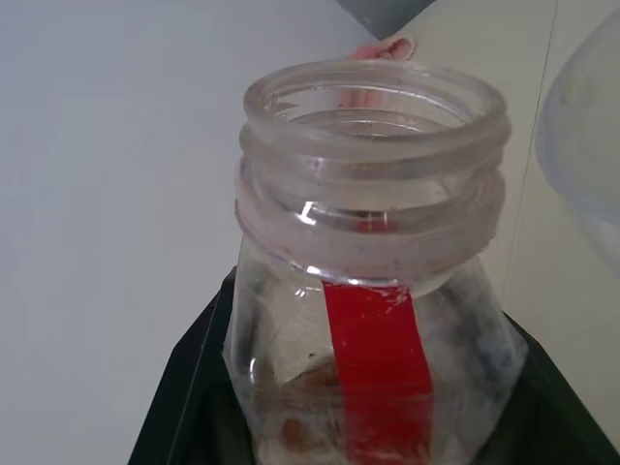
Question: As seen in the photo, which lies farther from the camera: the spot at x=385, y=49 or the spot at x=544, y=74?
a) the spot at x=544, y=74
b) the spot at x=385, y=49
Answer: b

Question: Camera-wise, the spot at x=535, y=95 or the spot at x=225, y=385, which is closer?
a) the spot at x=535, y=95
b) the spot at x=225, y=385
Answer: b

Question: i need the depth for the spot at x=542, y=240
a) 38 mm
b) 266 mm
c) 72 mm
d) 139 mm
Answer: b

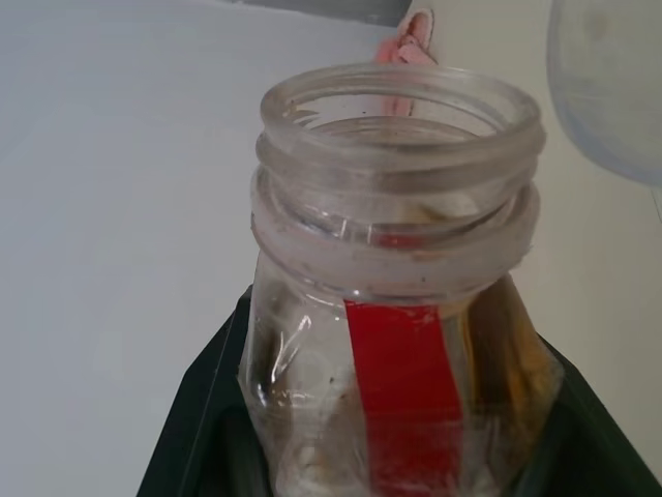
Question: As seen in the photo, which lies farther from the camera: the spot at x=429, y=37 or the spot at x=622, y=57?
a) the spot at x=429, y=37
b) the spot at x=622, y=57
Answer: a

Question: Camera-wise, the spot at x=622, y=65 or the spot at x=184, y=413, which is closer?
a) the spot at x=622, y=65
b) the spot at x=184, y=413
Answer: b

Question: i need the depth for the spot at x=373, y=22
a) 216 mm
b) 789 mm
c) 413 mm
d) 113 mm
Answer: b

